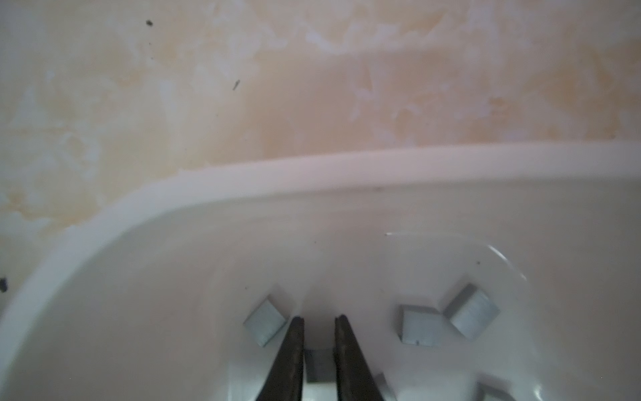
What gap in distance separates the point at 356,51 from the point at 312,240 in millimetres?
83

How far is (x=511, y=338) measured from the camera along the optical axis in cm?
9.0

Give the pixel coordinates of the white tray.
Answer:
(312, 169)

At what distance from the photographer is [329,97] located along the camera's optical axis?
10.3cm

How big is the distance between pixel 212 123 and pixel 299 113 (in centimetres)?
4.2

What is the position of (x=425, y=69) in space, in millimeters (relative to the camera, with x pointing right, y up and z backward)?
(48, 55, -101)

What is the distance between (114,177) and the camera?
0.106 metres

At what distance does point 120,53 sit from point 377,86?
0.407 feet

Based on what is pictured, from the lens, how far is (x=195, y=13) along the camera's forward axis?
0.107 m

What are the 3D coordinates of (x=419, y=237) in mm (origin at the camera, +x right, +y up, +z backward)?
(42, -14, -93)

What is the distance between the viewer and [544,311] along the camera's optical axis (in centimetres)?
8.7

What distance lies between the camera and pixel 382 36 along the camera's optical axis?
4.04 inches

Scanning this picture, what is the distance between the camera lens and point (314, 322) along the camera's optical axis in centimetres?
9.6

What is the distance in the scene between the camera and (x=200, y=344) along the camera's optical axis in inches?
3.86

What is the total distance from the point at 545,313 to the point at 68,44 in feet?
0.788
